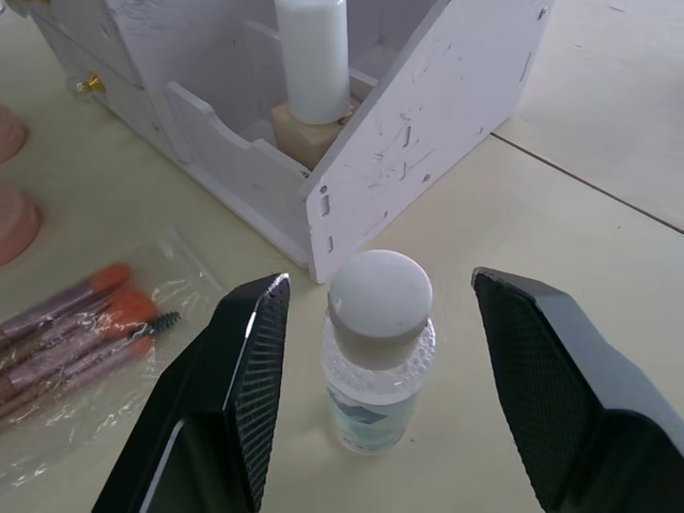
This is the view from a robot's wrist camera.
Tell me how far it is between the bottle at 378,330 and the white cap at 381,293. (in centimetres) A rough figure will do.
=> 1 centimetre.
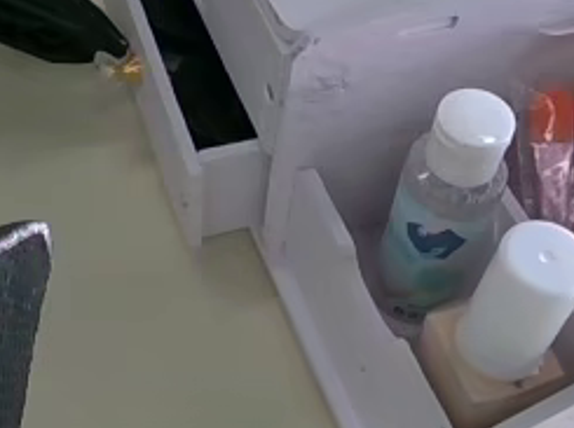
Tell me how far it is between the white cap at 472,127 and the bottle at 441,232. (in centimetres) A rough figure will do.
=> 4 centimetres.
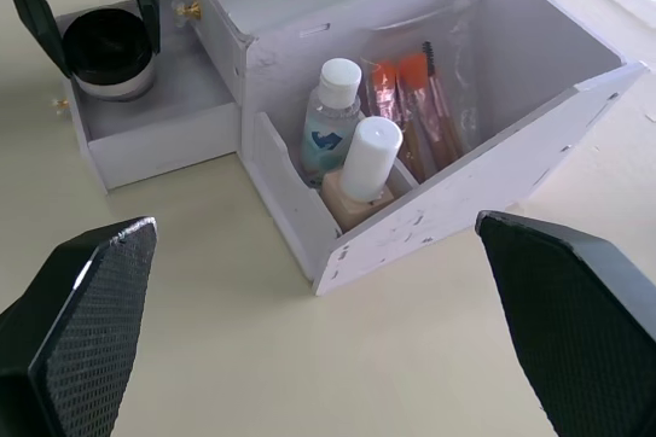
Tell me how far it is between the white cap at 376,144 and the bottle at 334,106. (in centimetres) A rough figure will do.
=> 5 centimetres.
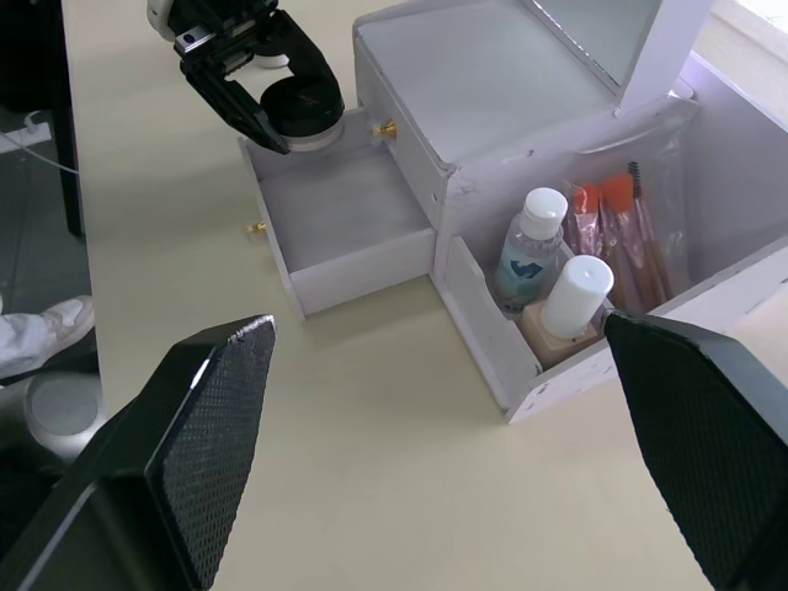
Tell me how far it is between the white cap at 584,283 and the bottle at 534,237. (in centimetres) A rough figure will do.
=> 5 centimetres.
